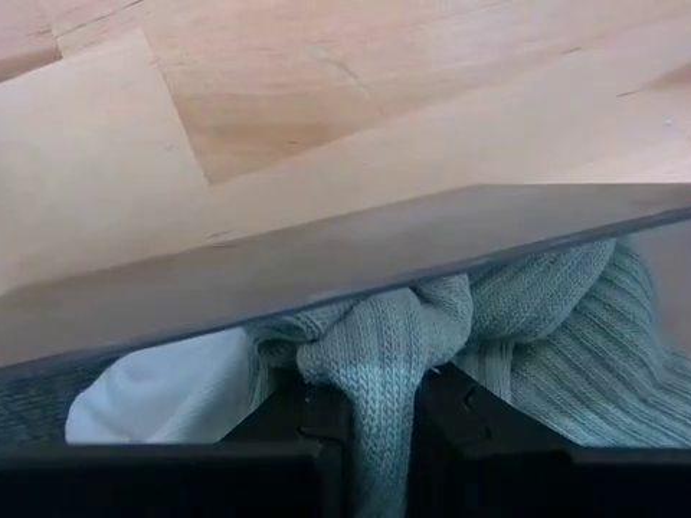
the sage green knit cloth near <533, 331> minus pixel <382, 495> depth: 3.9 cm
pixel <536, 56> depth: 13.4 cm
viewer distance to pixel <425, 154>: 13.7 cm
